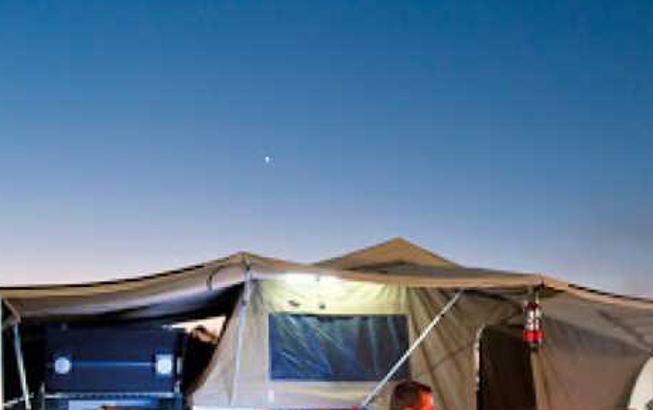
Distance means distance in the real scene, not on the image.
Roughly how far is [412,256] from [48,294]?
13.5ft

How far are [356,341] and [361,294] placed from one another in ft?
1.32

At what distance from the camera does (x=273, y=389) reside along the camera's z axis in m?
10.4

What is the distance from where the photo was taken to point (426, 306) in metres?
10.7

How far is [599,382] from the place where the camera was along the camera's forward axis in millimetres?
10291

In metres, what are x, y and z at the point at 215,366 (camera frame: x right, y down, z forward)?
(-0.92, 1.34, 10.54)

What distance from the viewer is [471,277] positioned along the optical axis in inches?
323

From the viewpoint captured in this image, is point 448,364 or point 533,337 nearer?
point 533,337

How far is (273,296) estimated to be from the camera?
1056cm

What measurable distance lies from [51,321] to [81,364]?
1120mm

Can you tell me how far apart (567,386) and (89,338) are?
409 centimetres

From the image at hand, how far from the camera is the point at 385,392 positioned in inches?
406

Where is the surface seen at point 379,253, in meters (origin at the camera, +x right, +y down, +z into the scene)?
(0.45, 0.41, 10.85)

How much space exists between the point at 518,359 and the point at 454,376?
78cm

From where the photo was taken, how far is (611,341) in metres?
10.5

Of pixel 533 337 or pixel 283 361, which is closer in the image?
pixel 533 337

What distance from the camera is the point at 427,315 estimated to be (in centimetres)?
1070

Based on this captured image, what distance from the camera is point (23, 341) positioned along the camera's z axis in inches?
440

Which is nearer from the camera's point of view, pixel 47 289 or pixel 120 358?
pixel 47 289

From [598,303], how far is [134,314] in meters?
3.82

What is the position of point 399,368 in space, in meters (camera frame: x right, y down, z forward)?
(0.59, 1.33, 10.38)
